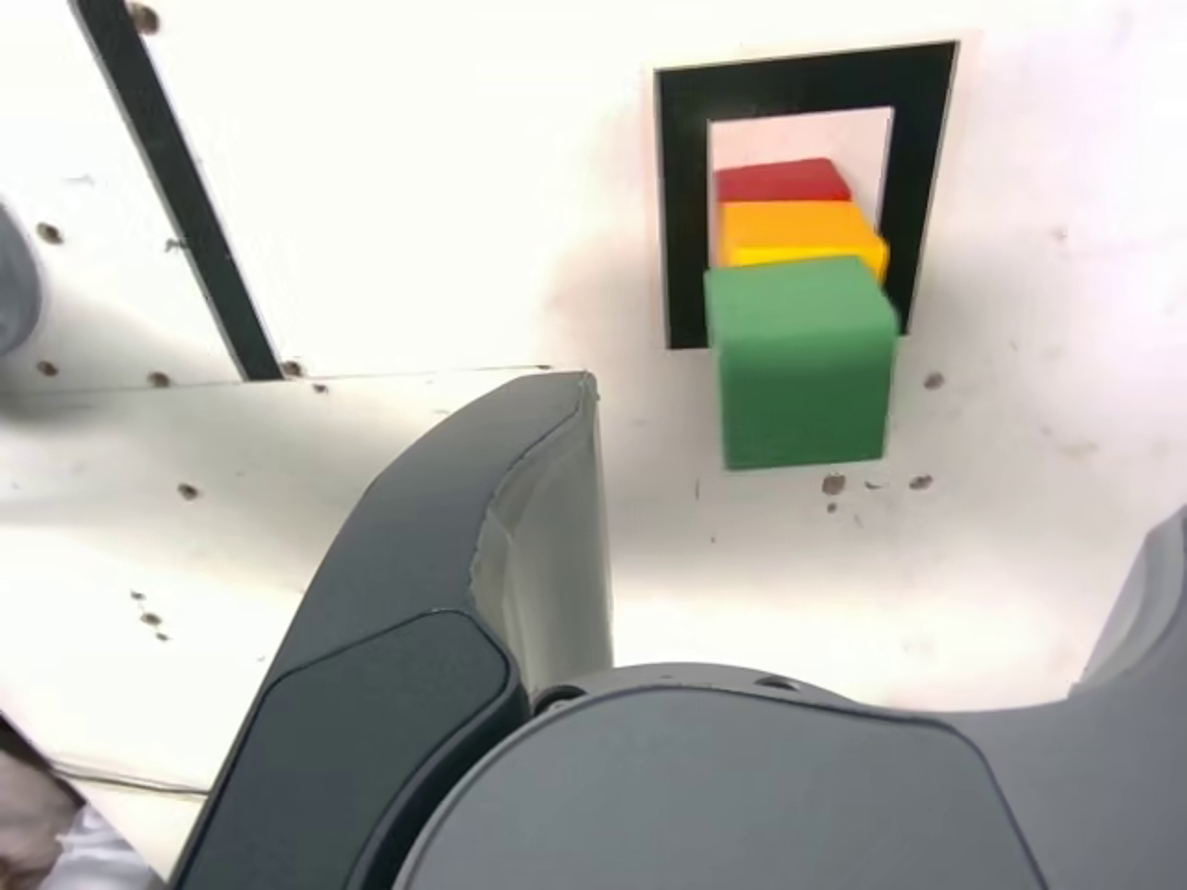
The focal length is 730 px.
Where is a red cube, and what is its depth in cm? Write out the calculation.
Position in the image: (783, 180)
Opposite edges: (716, 183), (844, 179)
Size in the image = sqrt((844 - 716)^2 + (183 - 179)^2) = 128 px
True size ≈ 4.1 cm
Distance = focal length * true size / size in the image = 730 * 4.1 / 128 = 23.4 cm
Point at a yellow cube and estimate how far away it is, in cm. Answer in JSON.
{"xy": [798, 232], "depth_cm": 20.3}
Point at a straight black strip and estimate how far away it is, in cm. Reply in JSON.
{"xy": [177, 180], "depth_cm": 27.0}
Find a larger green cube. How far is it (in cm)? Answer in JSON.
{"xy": [802, 356], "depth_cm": 16.7}
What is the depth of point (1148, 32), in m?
0.226
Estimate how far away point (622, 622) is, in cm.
40.2
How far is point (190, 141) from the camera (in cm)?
26.2
